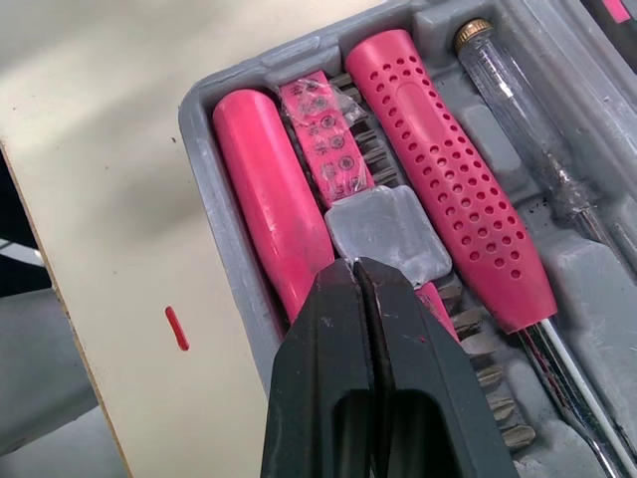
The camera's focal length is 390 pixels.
- what depth is the smooth pink handle near (270, 189) at
[mm] No need to be exact.
- 117 mm
- Quick one: the spot at (519, 439) nearer the lens than the spot at (389, 346)? Answer yes or no.
- no
- How far is the spot at (252, 243) from where the picture was taken in mm? No need to be exact.
- 121 mm
- Looking at this photo, what's the depth of the spot at (330, 251) in mm? No need to be exact.
- 114 mm
- Along the viewing direction, how far away is the spot at (239, 72) in mm? No need to be exact.
- 128 mm
- So how far is the spot at (389, 346) from the smooth pink handle near (270, 189) in mm? No need to be exact.
- 68 mm
- Estimate the distance that separates the spot at (519, 439) and the spot at (252, 243). [mm] No need to be exact.
- 90 mm
